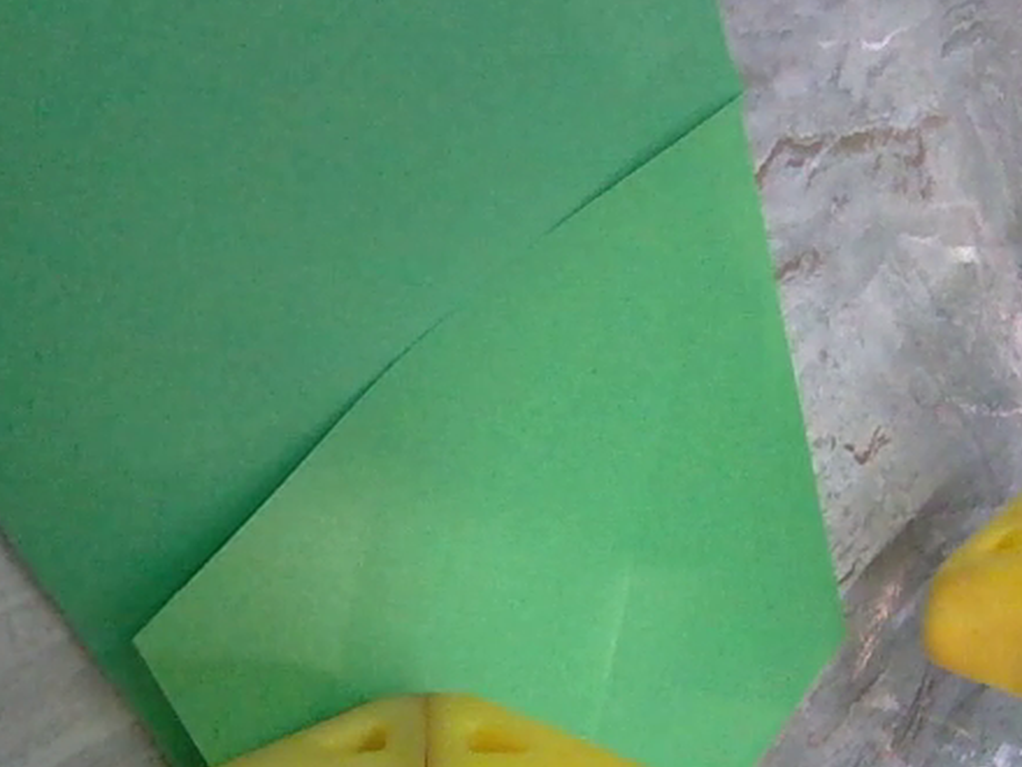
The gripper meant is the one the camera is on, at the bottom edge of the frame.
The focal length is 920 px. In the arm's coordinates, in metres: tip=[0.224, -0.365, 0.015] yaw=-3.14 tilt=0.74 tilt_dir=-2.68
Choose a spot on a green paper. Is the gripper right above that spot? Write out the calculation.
Green paper: pixel (558, 521)
Spot straight below the gripper: (408, 742)
Gap right in the picture ≈ 0.021 m
Gap up in the picture ≈ 0.020 m
Picture right, in the arm's axes = (cos(yaw), sin(yaw)) = (cos(-3.14), sin(-3.14)) = (-1.000, -0.002)
Picture up, in the arm's axes = (-sin(yaw), cos(yaw)) = (0.002, -1.000)
Move = gap right × picture right + gap up × picture up = 0.021 × (-1.000, -0.002) + 0.020 × (0.002, -1.000) = (-0.021, -0.020) m
New position = tip + move = (0.224, -0.365) + (-0.021, -0.020) = (0.203, -0.385) m
Distance to move = √((-0.021)² + (-0.020)²) = 0.029 m
Lined up (within 0.02 m)? 0.029 ≥ 0.02, so no
